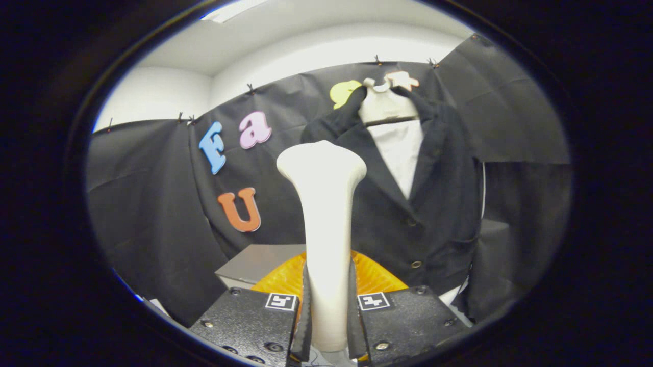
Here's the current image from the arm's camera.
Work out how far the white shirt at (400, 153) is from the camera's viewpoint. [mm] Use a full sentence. Seen from the camera, the white shirt at (400, 153) lies at a depth of 303 mm.
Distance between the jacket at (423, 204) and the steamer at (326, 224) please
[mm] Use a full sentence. Between the jacket at (423, 204) and the steamer at (326, 224), the distance is 248 mm.
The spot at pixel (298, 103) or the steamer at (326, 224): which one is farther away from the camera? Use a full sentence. Of the spot at pixel (298, 103) and the steamer at (326, 224), the one with the larger depth is the spot at pixel (298, 103).
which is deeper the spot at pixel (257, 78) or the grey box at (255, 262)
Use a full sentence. Of the spot at pixel (257, 78) and the grey box at (255, 262), the one with the larger depth is the spot at pixel (257, 78).
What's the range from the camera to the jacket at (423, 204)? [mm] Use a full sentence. The distance between the lens and the jacket at (423, 204) is 284 mm.
